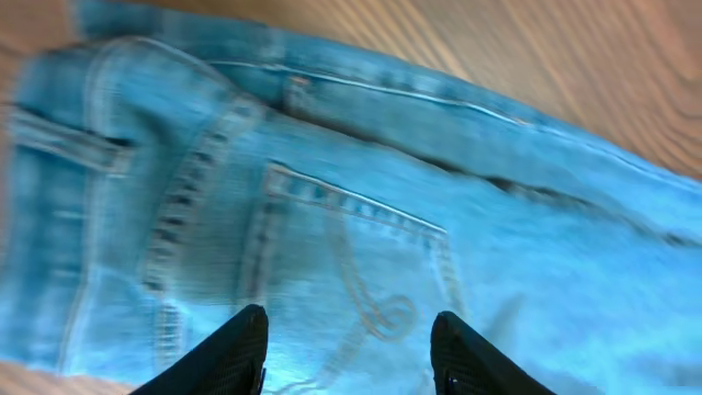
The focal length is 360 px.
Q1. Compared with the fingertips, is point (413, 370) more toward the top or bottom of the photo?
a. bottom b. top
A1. a.

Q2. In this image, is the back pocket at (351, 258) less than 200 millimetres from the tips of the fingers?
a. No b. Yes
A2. b.

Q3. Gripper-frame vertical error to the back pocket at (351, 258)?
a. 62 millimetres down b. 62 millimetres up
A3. a.

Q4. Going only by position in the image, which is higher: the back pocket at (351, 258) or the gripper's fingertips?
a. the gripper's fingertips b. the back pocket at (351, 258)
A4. b.

